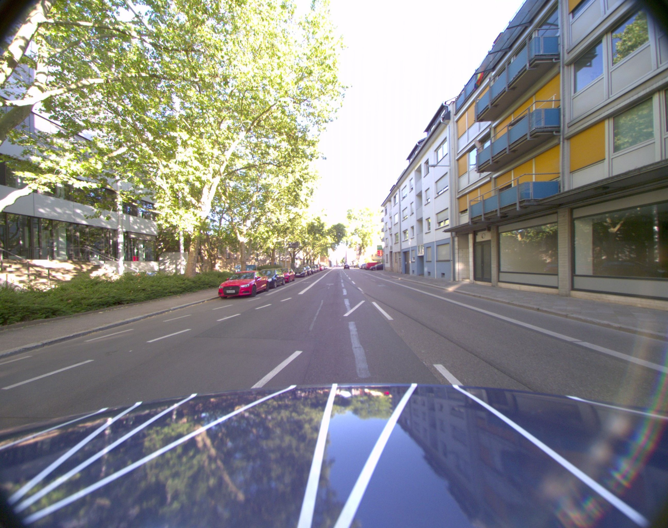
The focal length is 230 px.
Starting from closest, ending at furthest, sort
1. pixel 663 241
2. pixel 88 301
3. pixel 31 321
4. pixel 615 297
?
pixel 31 321, pixel 615 297, pixel 88 301, pixel 663 241

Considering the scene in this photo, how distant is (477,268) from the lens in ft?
48.4

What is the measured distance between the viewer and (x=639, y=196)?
678cm

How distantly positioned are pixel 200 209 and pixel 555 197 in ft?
59.5

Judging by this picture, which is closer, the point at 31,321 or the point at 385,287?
the point at 31,321

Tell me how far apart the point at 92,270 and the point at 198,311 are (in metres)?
12.2

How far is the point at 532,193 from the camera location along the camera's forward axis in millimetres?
9009

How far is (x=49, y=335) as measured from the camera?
6.23 metres

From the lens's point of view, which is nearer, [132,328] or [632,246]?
[132,328]

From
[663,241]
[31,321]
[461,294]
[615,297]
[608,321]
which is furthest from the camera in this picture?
[663,241]

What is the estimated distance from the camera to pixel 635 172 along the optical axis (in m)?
6.90

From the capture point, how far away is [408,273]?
30681 millimetres

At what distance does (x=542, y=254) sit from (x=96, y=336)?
62.6ft

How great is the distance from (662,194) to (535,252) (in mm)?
6873

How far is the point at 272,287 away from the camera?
16.8 meters

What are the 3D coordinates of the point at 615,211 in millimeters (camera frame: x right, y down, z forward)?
(8837, -1746, 7398)

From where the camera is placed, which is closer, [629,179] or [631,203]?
[629,179]

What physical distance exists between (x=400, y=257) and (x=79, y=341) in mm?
32535

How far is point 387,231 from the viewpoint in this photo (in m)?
41.9

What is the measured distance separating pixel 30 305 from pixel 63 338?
8.71 ft

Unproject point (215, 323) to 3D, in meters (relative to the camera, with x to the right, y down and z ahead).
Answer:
(-3.76, 1.78, 7.39)

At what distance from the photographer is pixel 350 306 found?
9282 mm

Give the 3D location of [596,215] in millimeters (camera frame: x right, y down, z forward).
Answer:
(8835, -1723, 7939)
